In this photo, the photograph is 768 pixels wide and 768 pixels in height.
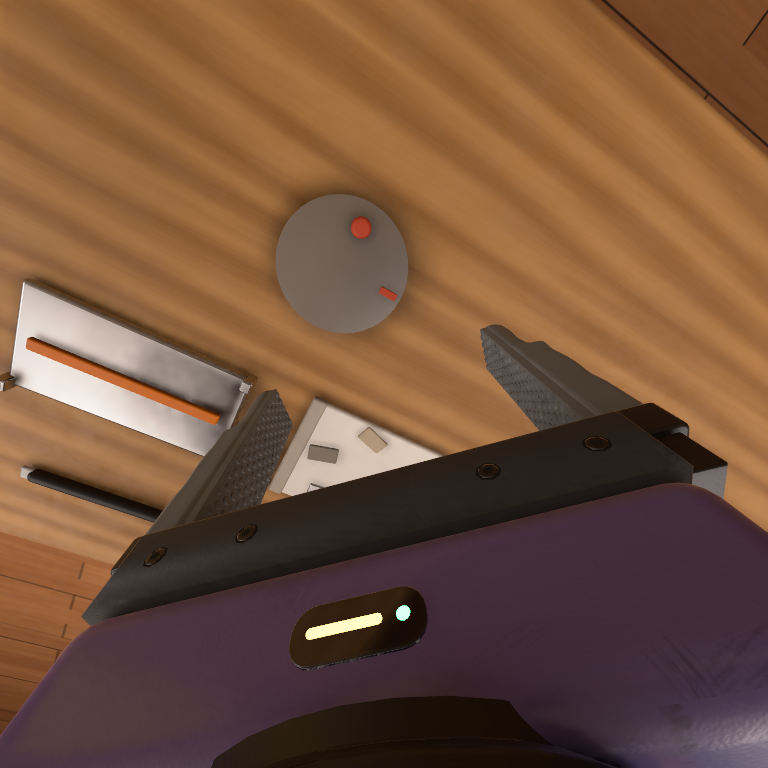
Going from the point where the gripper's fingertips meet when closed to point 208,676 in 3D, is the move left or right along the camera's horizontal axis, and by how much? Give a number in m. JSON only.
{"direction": "left", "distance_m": 0.022}

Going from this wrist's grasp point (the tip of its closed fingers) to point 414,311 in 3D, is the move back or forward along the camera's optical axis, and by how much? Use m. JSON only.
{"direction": "forward", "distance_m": 0.224}

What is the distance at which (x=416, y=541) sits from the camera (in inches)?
2.33

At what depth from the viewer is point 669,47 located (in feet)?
3.06

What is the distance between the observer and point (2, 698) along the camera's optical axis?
199.1 centimetres

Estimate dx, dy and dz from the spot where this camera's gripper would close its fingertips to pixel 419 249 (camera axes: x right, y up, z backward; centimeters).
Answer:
(4.0, 14.6, -19.7)

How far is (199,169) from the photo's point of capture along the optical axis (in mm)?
347

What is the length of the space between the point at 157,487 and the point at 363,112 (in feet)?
1.76

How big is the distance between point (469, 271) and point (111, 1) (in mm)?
398

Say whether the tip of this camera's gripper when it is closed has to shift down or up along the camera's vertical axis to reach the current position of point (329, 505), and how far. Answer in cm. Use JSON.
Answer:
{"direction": "down", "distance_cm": 2.8}

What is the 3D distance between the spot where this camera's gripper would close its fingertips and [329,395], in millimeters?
273

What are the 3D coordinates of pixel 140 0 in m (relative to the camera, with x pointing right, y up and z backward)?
(-0.209, 0.329, -0.297)

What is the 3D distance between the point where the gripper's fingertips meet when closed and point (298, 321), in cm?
25.6

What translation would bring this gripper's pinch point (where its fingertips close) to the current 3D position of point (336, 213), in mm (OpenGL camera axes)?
(-46, 168, -161)

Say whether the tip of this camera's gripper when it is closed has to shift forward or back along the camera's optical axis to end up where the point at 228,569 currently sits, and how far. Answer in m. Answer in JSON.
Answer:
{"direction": "back", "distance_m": 0.122}

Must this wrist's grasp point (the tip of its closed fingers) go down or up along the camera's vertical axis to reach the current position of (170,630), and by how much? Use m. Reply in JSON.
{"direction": "down", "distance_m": 0.041}

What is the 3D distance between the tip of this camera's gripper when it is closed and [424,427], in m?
0.30

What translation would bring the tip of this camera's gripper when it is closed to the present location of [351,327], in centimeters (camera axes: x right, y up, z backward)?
(-3.6, 6.2, -20.7)

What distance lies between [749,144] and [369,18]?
15.68 inches

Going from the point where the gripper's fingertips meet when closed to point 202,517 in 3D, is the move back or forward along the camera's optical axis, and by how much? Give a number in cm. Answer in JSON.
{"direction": "back", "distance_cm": 8.2}
